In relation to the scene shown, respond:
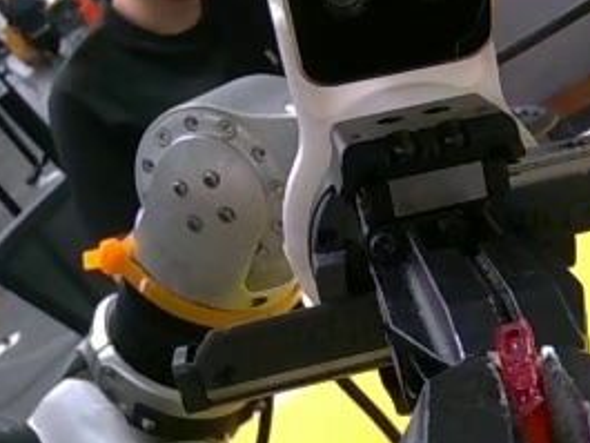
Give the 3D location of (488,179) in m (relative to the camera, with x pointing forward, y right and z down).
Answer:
(0.171, 0.039, -0.009)

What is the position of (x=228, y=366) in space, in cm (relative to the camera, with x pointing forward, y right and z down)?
(18.0, -1.3, 2.9)

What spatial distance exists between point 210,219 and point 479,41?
0.129 meters

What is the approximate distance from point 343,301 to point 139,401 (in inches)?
6.80

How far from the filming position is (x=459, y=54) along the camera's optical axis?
185 millimetres

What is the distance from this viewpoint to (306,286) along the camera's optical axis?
0.196 m

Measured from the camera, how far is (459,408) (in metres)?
0.078

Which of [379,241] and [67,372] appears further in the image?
[67,372]

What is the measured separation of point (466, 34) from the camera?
182 millimetres

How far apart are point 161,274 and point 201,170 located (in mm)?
42

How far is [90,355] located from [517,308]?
24.4 centimetres

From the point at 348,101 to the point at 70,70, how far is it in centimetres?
87.6

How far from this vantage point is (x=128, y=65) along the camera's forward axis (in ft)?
3.323

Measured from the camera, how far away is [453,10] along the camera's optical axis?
17.8 cm

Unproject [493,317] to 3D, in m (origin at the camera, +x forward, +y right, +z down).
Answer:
(0.132, 0.031, 0.015)

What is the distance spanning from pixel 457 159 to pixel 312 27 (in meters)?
0.039

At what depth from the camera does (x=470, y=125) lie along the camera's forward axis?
17.1 centimetres

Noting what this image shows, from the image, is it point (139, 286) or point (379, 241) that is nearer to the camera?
point (379, 241)

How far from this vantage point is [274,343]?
181mm

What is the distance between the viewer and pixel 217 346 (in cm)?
18.0
